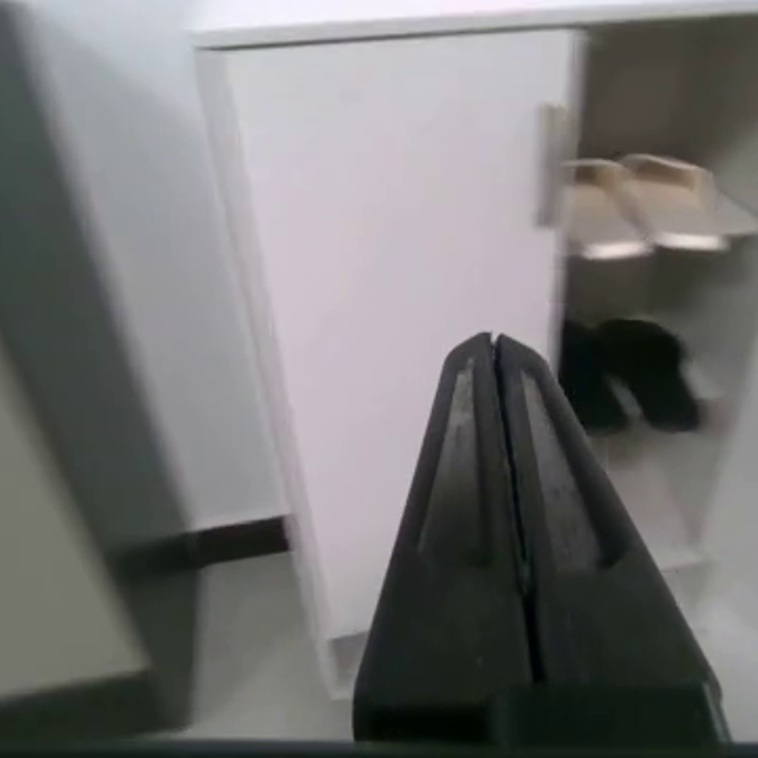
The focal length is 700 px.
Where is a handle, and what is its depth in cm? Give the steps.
Position in the image: (550, 112)
Endpoints: (548, 226), (553, 104)
Span in pixels = √((553 − 548)² + (226 − 104)²) = 122 px
Physical span ≈ 8.1 cm
Distance from the camera = focal length × physical span ÷ span in pixels = 700 × 8.1 ÷ 122 = 46.5 cm
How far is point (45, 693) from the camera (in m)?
0.691
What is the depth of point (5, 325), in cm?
47.8
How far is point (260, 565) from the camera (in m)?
0.963
